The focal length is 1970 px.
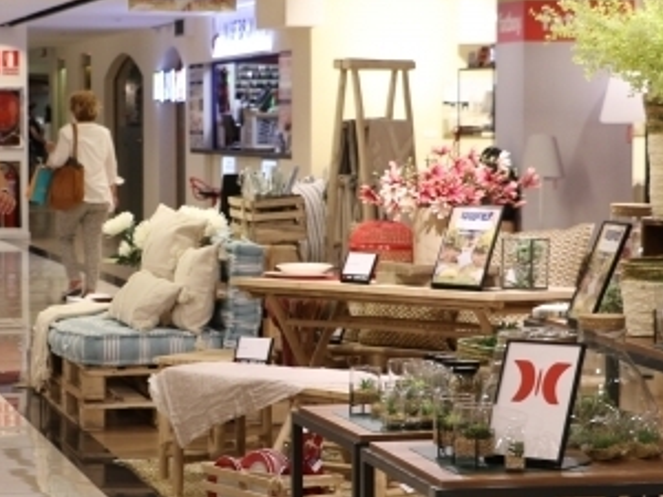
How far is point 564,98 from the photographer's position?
15.0 metres

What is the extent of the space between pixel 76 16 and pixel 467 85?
576cm

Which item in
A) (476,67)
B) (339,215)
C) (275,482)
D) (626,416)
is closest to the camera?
(626,416)

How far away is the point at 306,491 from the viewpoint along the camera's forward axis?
253 inches

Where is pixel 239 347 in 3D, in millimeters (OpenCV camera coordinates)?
(-347, 377, 7470)

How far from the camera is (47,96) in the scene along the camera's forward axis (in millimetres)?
34676

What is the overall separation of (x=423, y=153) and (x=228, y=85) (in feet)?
11.4

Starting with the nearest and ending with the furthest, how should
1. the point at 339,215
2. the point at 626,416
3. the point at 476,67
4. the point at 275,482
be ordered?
the point at 626,416 < the point at 275,482 < the point at 339,215 < the point at 476,67

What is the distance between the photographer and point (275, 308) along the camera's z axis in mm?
8764

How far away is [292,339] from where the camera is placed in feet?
28.9

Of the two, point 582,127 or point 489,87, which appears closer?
point 582,127

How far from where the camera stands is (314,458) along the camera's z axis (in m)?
6.66

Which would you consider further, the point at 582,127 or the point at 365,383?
the point at 582,127

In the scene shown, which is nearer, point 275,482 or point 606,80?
point 275,482

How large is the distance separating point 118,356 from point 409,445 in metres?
3.85

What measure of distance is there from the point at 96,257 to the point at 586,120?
387 centimetres

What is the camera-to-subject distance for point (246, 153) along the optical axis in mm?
21037

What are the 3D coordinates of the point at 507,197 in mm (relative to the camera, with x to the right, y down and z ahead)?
(757, -220, 8662)

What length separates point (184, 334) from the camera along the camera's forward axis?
8756mm

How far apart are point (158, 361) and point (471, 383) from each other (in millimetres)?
3594

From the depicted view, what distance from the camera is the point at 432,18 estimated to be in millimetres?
19157

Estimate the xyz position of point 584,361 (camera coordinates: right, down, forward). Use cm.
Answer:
(60, 27, 476)

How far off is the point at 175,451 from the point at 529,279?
166cm
